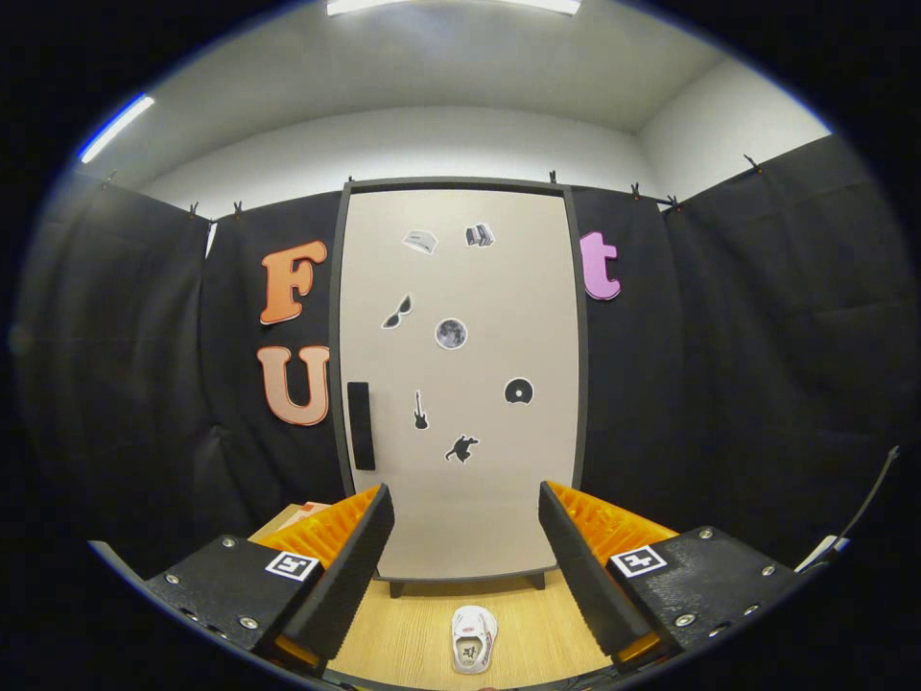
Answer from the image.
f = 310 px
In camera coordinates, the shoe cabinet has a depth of 42 centimeters.
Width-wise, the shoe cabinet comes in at 34 centimeters.
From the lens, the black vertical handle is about 39 centimeters away.
